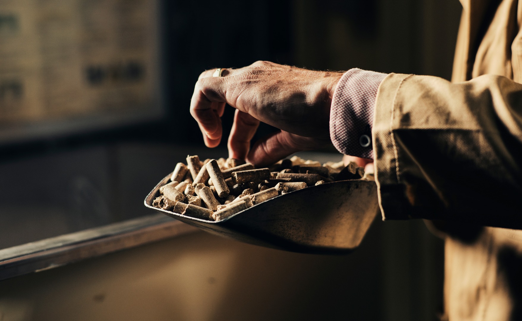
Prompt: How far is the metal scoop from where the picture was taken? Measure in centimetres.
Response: ~63.9 centimeters

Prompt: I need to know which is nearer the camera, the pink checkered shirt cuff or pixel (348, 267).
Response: The pink checkered shirt cuff

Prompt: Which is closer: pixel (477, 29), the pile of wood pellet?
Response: The pile of wood pellet

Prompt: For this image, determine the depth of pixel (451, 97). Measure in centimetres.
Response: ~59.5 centimeters

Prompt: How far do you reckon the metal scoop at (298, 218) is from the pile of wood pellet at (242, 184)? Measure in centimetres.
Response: ~10.0 centimeters

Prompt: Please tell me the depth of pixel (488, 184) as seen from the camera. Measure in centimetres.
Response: ~58.7 centimeters

